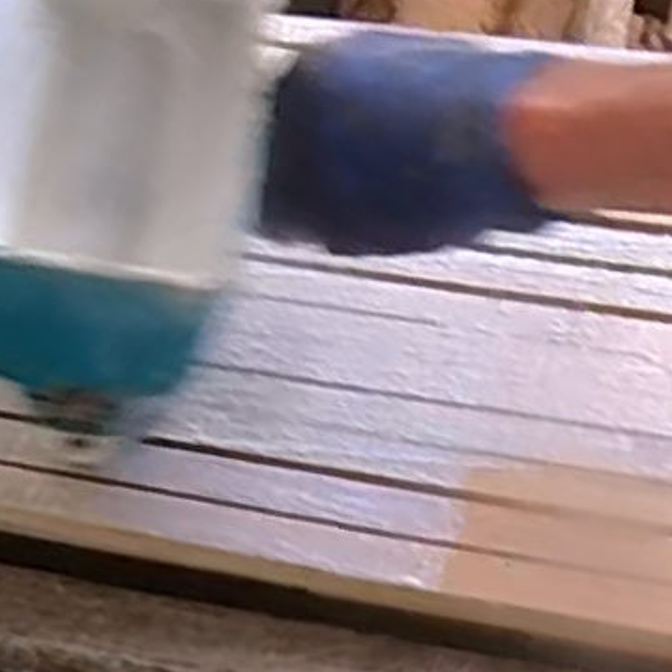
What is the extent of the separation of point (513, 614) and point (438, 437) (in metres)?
0.082

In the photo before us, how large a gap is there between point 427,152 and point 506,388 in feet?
0.456

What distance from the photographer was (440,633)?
18.95 inches

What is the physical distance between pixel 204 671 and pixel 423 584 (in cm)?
10.0

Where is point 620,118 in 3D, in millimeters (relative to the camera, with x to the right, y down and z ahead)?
(88, -67, 357)

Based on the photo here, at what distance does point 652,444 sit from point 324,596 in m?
0.151

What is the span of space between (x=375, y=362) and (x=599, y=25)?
0.305 m

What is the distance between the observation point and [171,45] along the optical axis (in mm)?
504

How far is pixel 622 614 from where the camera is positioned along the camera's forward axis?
449 millimetres

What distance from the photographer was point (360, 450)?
493 mm

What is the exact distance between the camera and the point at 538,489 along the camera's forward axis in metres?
0.477

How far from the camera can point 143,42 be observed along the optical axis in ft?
1.640

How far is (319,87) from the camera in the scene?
0.414m

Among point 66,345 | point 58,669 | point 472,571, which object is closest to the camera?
point 66,345

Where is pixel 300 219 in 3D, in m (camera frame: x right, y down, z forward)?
(-0.013, -0.043, 0.438)

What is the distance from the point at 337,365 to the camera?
0.515 meters

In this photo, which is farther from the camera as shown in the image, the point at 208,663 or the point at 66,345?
the point at 208,663

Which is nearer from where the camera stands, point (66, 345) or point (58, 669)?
point (66, 345)

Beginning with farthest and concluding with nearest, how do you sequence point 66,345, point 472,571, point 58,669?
point 58,669, point 472,571, point 66,345

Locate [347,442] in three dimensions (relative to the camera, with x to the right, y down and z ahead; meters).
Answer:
(0.005, 0.045, 0.496)

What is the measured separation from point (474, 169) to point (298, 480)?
163 mm

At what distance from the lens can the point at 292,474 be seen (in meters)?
0.490
